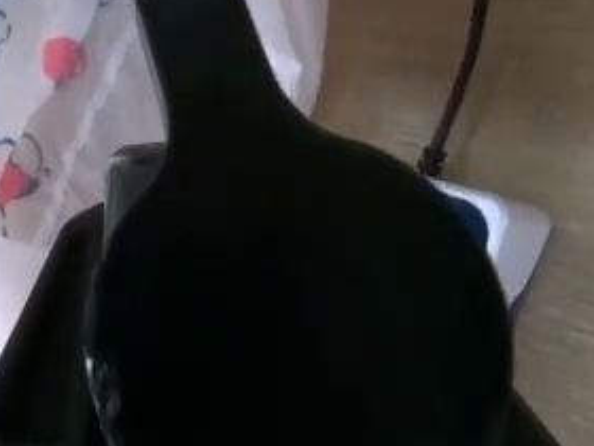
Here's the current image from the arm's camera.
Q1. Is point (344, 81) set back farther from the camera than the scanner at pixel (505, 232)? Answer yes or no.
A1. Yes

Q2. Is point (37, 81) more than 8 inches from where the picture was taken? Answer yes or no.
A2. Yes

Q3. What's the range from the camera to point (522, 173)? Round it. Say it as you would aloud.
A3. Eleven inches

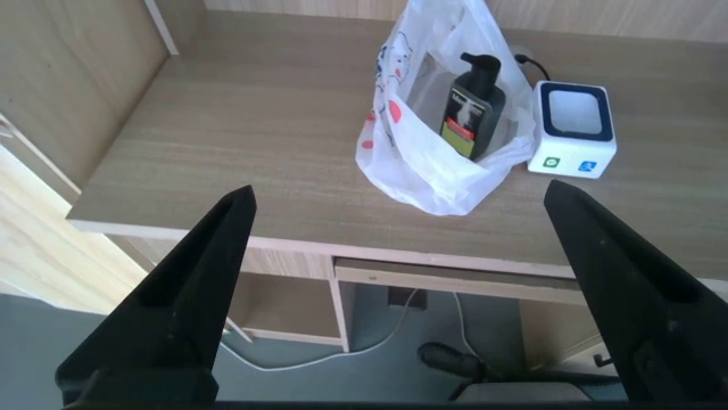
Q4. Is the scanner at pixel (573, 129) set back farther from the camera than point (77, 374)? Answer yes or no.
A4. Yes

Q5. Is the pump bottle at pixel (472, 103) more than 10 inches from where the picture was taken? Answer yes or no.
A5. Yes

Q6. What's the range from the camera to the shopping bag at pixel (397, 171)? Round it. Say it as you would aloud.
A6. Seventeen inches

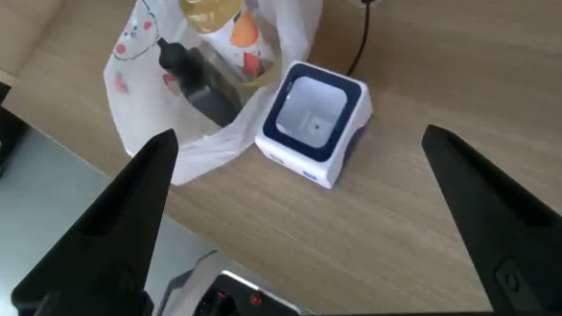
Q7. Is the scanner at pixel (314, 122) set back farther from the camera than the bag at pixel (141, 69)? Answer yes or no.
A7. No

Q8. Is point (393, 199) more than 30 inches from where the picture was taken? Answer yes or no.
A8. No

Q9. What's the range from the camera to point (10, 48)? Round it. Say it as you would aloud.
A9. Twenty-three inches

